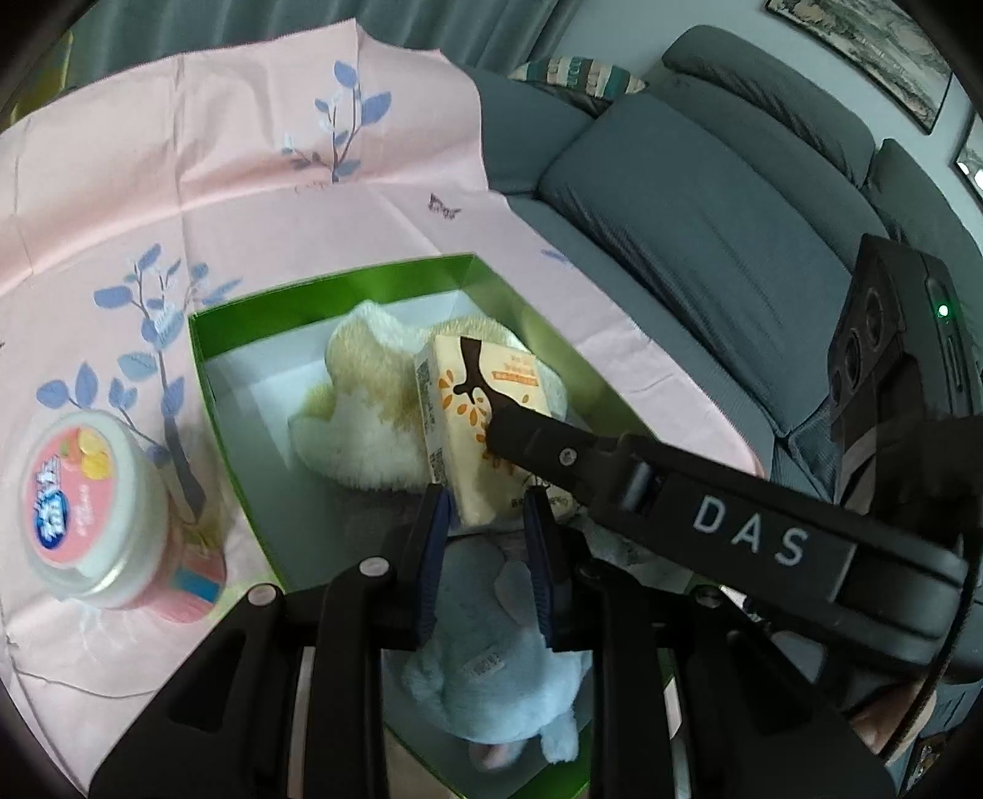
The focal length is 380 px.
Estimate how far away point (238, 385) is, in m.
0.195
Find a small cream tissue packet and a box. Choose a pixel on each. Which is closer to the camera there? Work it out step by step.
Small cream tissue packet: pixel (466, 378), depth ~ 13.5 cm
Box: pixel (257, 348), depth ~ 18.7 cm
Comparison: 13.5 < 18.7
Closer to the camera: small cream tissue packet
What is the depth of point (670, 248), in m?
0.534
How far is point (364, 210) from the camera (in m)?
0.376
